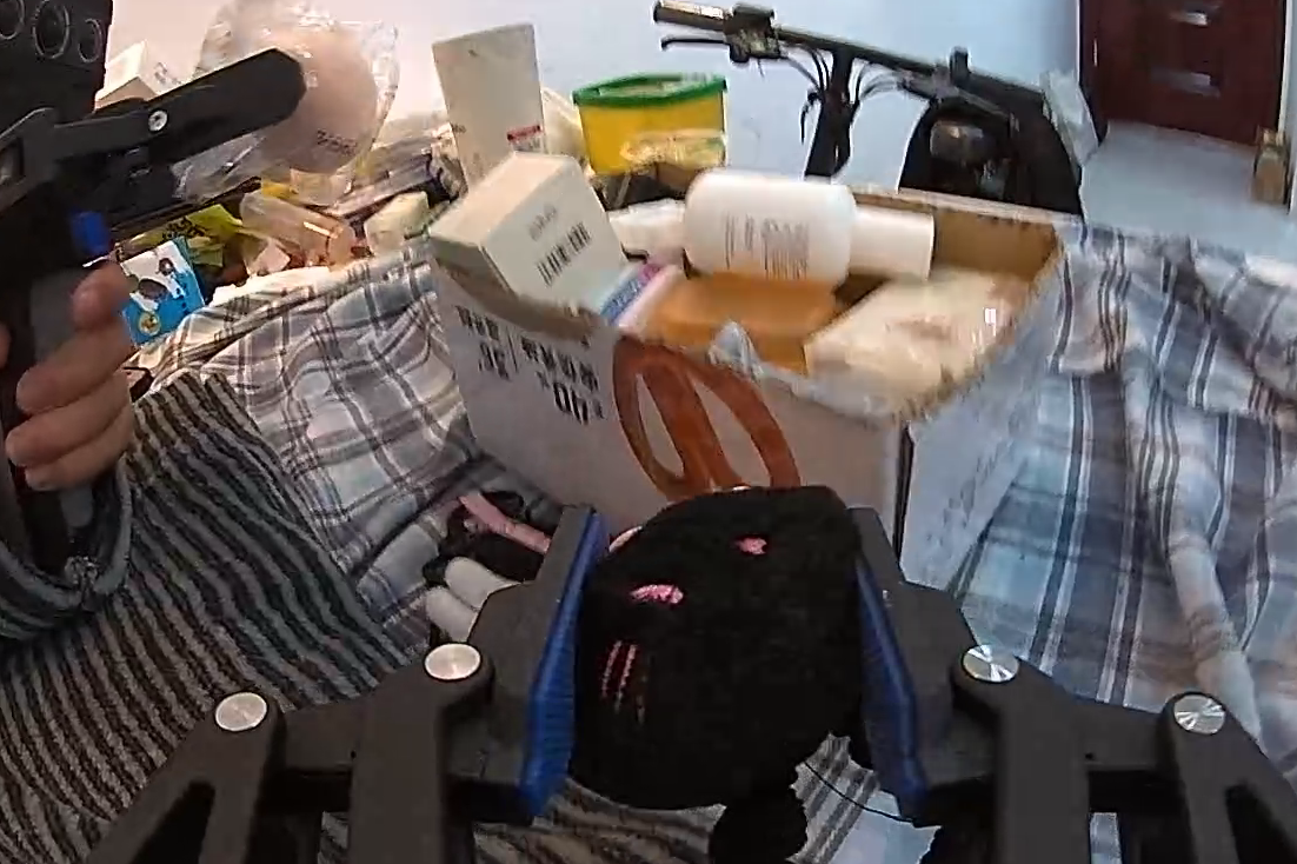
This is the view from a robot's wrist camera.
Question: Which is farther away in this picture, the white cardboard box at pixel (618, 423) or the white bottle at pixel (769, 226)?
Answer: The white bottle

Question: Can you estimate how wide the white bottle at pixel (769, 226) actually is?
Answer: Around 3.7 cm

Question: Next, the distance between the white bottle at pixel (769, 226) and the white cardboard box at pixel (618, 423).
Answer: Around 8.8 cm

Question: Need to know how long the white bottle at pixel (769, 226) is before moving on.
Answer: Around 9.0 cm

